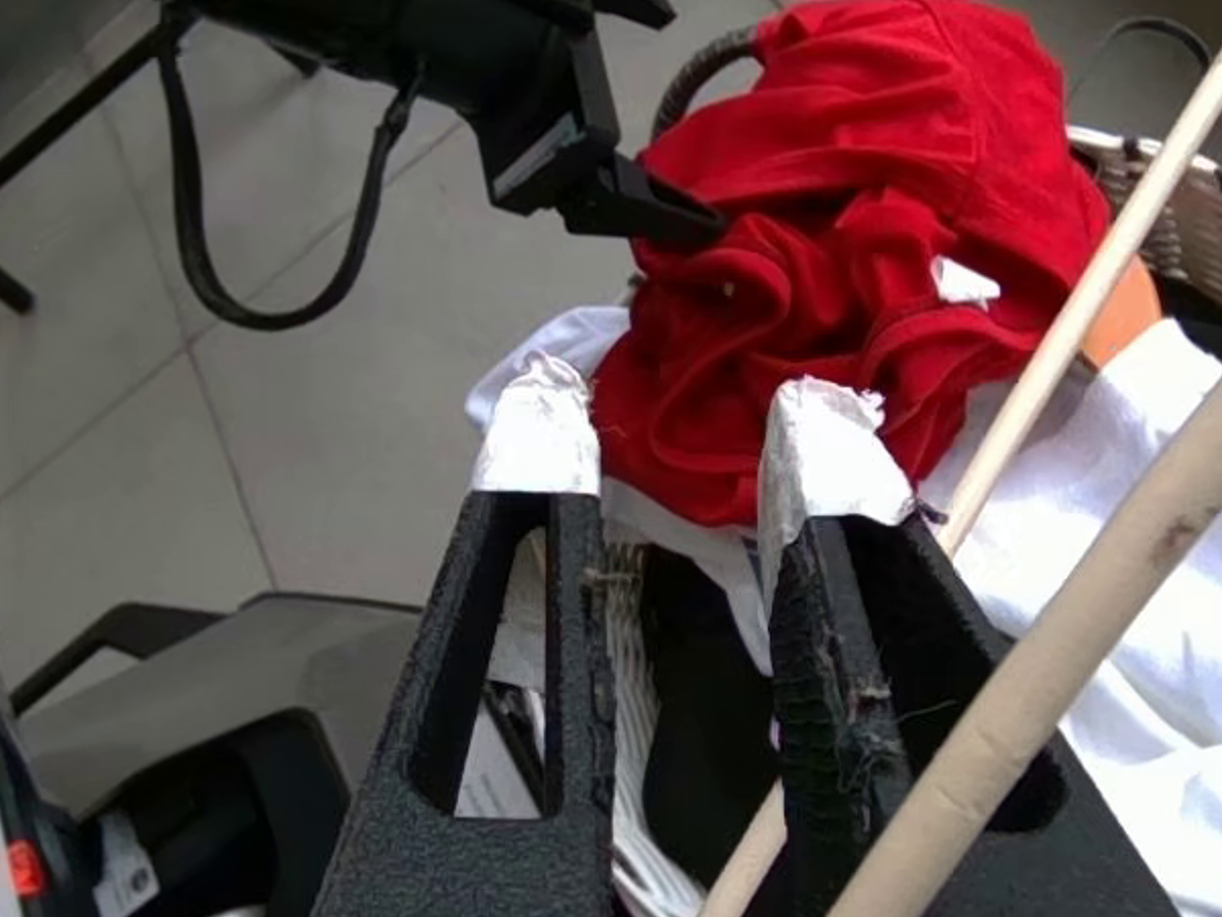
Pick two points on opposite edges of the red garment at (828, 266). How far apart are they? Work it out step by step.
Physical size ≈ 22.9 cm
Endpoints: (633, 484), (1033, 38)
Apparent size = √((1033 - 633)² + (484 - 38)²) = 599 px
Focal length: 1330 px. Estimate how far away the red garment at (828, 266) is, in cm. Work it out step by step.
Depth = focal length × physical size / apparent size = 1330 × 22.9 / 599 = 50.8 cm
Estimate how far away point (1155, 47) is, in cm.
88.2
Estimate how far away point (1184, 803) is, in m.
0.40
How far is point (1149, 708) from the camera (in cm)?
42.1
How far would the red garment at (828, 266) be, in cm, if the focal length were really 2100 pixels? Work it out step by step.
Depth = focal length × physical size / apparent size = 2100 × 22.9 / 599 = 80.3 cm
